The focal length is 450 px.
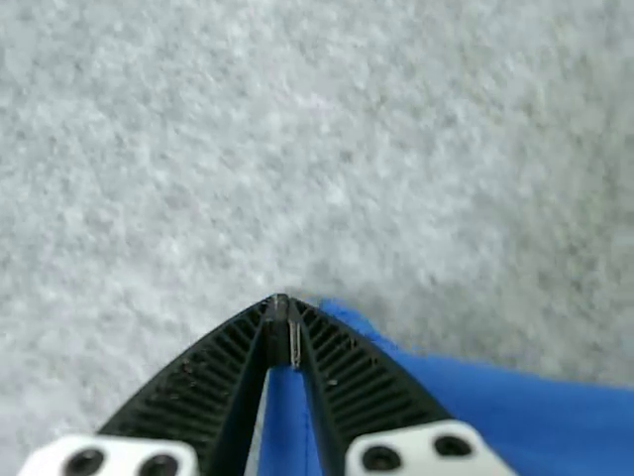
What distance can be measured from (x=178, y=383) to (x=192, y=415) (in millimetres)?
11

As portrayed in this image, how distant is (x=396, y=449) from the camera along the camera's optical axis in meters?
0.073

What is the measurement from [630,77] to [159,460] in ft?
0.451

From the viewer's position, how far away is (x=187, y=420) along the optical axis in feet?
0.270

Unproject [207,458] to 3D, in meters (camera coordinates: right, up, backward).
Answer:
(-0.016, -0.037, -0.074)

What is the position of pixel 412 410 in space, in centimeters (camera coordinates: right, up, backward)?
(2.0, -3.3, -8.5)

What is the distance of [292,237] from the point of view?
5.07 inches

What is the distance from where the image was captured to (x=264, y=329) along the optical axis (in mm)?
116

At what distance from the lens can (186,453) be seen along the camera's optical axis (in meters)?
0.072

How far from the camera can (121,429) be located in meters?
0.080

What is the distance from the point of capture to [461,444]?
2.97 inches

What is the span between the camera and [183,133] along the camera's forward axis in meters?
0.134

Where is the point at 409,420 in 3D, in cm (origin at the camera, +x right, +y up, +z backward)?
(1.9, -3.4, -8.3)

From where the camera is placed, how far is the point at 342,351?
103 mm

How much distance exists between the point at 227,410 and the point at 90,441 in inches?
0.92
